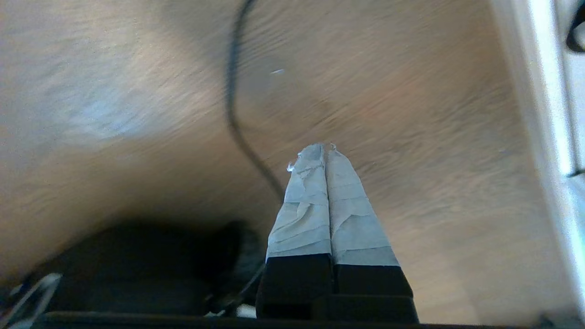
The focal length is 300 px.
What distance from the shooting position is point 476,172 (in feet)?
2.269

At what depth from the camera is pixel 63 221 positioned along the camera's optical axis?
640mm

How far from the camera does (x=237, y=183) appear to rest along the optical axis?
63.4 centimetres

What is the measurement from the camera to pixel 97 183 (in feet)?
1.875

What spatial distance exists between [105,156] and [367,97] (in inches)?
18.51

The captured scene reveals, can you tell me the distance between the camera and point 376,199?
0.736 meters

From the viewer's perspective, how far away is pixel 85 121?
1.548ft

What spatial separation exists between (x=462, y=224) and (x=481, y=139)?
0.370m

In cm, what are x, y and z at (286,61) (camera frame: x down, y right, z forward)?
(-15.7, -0.9, 43.8)

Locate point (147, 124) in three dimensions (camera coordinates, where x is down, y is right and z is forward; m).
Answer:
(-0.072, -0.239, 0.491)

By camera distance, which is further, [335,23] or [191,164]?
[191,164]

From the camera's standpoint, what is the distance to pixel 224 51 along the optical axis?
41.7cm

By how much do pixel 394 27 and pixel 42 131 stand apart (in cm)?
56.7

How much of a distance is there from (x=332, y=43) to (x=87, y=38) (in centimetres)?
32.5

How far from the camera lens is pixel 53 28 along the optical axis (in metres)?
0.369

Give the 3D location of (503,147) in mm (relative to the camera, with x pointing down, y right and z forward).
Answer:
(-44, 456, 637)

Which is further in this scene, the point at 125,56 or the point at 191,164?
the point at 191,164

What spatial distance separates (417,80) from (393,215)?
0.418 metres

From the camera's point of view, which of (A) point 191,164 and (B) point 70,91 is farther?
(A) point 191,164

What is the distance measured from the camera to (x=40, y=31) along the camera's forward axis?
14.62 inches

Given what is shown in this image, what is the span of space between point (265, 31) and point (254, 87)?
91 millimetres
